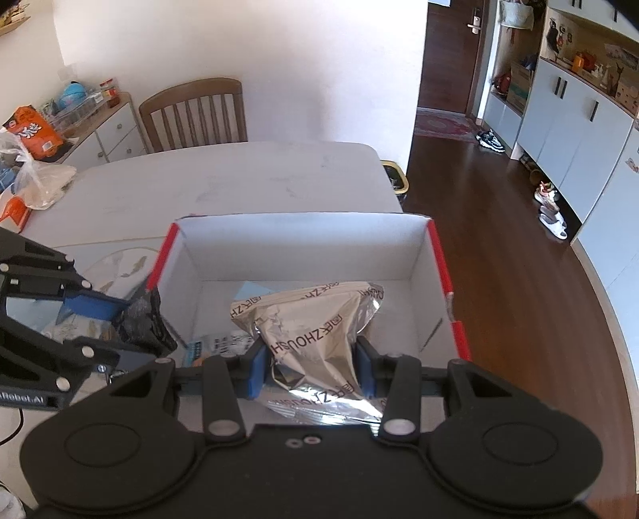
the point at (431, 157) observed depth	183.0 cm
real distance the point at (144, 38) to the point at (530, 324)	202.6 cm
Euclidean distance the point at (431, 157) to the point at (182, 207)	185.2 cm
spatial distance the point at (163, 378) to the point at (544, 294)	158.8 cm
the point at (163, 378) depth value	7.1 cm
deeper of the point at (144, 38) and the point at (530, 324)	The point at (530, 324)
